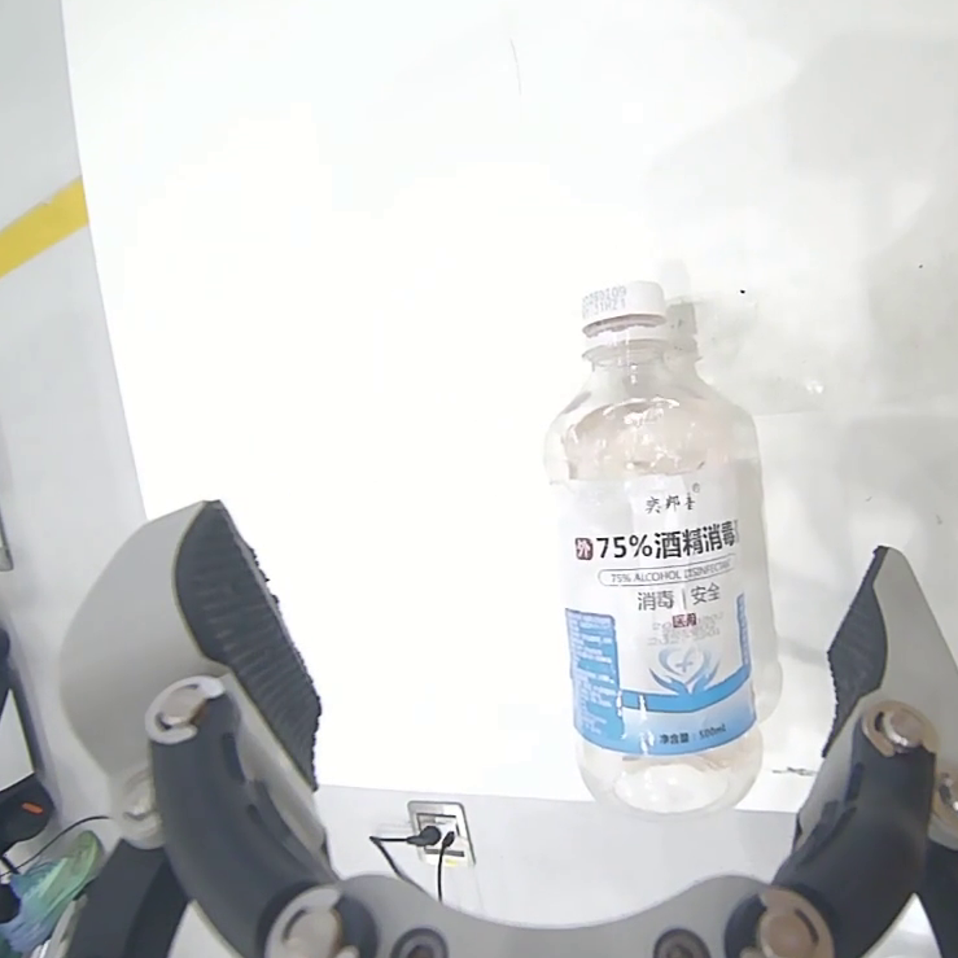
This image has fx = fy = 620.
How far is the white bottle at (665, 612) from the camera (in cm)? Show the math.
True size ≈ 17.1 cm
Endpoints: (636, 283), (684, 814)
Size in the image = sqrt((684 - 636)^2 + (814 - 283)^2) = 533 px
Distance from the camera = focal length * true size / size in the image = 620 * 17.1 / 533 = 19.9 cm
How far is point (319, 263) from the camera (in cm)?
29.3
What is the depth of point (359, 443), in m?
0.299
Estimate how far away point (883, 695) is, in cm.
9.1
